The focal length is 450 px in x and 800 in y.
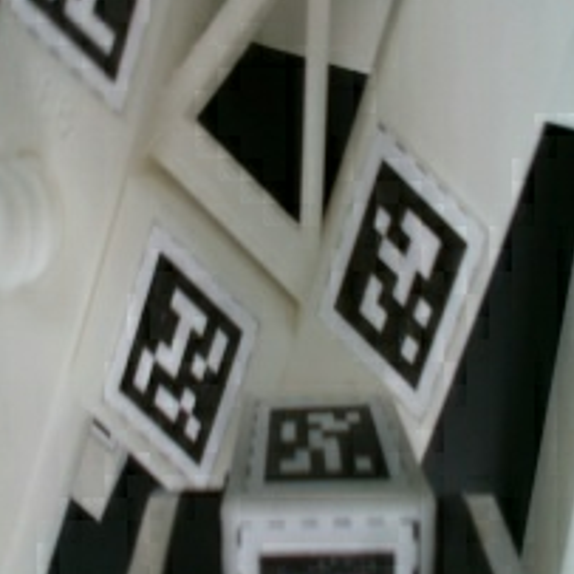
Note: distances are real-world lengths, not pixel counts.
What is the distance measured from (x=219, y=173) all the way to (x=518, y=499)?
0.15m

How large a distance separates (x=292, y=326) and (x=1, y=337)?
87 millimetres

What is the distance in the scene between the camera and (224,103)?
185 millimetres

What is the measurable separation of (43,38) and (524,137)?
0.430 feet

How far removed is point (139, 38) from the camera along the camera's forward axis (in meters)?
0.12

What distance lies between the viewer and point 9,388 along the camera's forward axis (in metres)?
0.14

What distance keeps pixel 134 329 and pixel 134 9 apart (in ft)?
0.17

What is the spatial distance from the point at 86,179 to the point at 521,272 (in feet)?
0.53

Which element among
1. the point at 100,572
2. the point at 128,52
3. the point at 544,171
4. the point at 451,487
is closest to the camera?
the point at 128,52

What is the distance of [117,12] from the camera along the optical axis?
0.12 m

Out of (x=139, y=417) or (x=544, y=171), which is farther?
(x=544, y=171)

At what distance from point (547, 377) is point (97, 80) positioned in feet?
0.59

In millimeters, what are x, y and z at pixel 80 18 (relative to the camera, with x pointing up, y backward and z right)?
(42, -126, -58)

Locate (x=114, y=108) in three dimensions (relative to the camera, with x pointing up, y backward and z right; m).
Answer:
(0.029, -0.128, -0.049)

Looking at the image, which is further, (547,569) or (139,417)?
(547,569)

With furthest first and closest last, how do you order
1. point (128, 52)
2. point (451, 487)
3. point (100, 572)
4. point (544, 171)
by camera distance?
point (100, 572) > point (451, 487) > point (544, 171) > point (128, 52)

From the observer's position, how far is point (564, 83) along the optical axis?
0.465 feet

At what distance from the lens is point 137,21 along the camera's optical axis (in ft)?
0.41

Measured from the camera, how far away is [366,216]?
0.13 m

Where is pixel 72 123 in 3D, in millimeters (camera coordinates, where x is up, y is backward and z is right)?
(26, -129, -61)

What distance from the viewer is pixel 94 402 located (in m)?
0.14

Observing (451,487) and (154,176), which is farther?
(451,487)

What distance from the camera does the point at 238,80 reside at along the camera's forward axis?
7.21 inches
